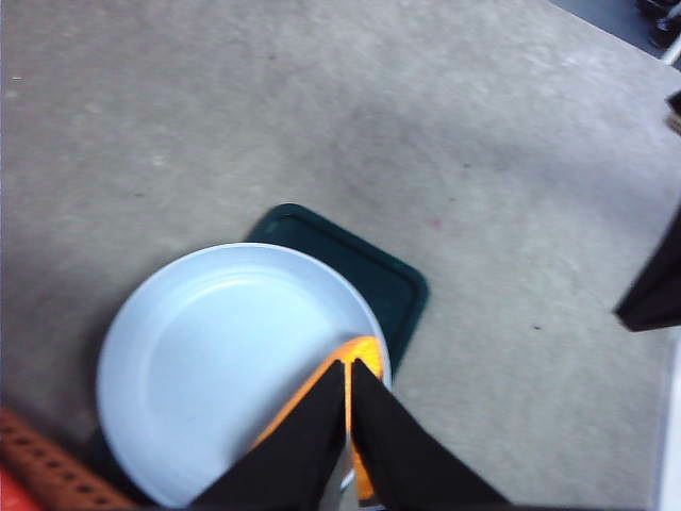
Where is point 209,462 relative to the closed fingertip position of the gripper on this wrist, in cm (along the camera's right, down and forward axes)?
(-9.7, 11.2, 21.0)

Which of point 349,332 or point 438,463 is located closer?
point 438,463

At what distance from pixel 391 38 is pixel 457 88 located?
0.346 feet

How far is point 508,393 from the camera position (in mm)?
411

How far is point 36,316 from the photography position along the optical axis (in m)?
0.36

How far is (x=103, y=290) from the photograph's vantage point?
1.260ft

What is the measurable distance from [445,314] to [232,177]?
236 mm

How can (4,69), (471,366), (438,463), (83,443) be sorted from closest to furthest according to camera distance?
(438,463) < (83,443) < (471,366) < (4,69)

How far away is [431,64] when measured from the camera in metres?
0.60

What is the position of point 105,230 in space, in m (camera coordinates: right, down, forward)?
(-0.203, -0.021, 0.407)

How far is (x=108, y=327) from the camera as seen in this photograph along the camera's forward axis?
371mm

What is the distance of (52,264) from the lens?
385 mm

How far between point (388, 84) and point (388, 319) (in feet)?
0.96

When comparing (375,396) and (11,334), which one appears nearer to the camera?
(375,396)

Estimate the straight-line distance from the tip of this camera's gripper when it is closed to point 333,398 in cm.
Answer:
2.5

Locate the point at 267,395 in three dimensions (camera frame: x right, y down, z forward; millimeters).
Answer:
(-61, 106, 368)

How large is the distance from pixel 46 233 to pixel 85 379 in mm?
129

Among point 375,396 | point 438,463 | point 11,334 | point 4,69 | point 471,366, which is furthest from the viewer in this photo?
point 4,69

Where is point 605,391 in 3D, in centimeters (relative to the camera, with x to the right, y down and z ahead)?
(22.8, 12.0, 43.1)

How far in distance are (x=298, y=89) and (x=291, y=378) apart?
316 millimetres

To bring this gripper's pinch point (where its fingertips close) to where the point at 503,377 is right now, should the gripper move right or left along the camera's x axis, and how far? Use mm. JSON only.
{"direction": "right", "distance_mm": 133}

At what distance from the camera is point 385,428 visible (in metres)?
0.09

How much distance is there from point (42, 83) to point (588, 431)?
1.929ft

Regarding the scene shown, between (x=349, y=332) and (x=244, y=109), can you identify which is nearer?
(x=349, y=332)

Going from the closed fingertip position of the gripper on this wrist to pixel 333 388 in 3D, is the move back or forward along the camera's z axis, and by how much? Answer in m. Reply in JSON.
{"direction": "back", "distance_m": 0.020}

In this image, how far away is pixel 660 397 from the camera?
17.28 inches

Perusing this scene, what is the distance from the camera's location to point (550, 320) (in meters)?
0.45
